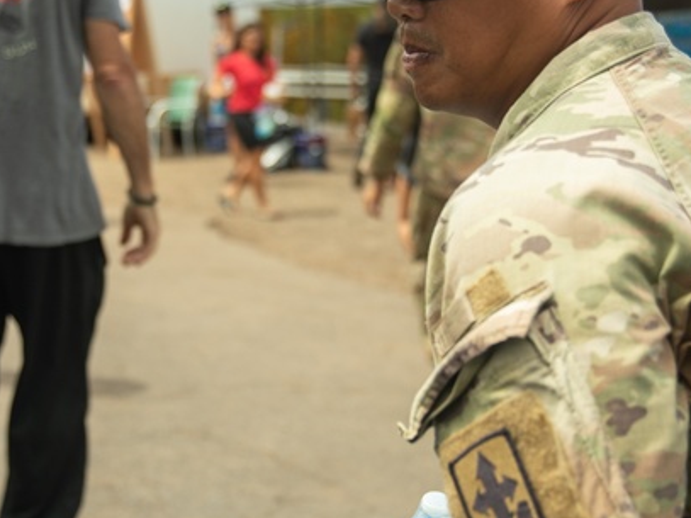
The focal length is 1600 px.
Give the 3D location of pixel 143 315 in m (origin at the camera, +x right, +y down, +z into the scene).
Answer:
(-1.21, 0.34, 9.52)

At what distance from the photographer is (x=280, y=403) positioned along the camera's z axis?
7.43 m

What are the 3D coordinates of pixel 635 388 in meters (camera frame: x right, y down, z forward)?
(0.26, 0.12, 1.48)

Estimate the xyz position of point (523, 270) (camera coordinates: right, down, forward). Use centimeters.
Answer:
(17, 1, 154)

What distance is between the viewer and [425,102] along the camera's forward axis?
6.48ft

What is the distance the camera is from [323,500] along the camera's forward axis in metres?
5.90

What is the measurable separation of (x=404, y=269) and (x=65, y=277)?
720 cm

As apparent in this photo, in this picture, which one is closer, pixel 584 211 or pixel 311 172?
pixel 584 211

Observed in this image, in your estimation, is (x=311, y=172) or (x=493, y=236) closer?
(x=493, y=236)

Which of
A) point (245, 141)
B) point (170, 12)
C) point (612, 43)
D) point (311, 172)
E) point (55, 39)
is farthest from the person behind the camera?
point (170, 12)

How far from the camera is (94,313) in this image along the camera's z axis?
186 inches

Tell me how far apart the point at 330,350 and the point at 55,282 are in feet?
13.7

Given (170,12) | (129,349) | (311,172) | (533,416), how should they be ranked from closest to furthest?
(533,416) < (129,349) < (311,172) < (170,12)

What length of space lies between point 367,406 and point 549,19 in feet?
18.5

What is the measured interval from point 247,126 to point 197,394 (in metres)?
7.48

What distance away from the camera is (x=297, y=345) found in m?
8.82

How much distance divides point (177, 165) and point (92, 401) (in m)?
13.1

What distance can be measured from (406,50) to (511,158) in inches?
12.3

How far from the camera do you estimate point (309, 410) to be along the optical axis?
24.0ft

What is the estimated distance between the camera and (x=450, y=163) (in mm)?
6218

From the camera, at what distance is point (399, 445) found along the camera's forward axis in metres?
6.66

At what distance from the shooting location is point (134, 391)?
754cm
